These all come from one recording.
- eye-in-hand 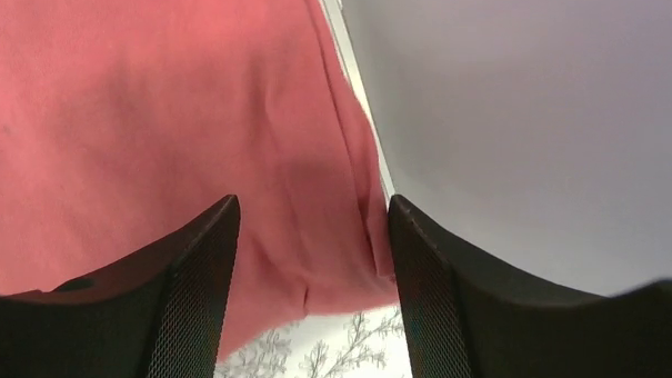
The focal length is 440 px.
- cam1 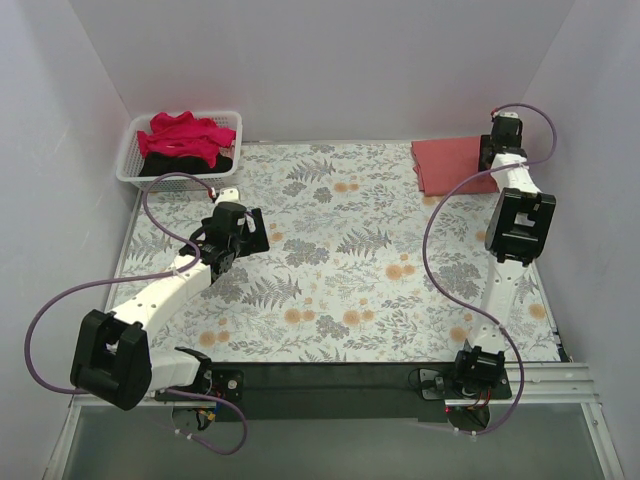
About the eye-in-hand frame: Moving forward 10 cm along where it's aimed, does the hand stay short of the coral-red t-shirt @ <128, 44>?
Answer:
No.
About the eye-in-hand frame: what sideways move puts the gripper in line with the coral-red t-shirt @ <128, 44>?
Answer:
My estimate is 7.1 cm left.
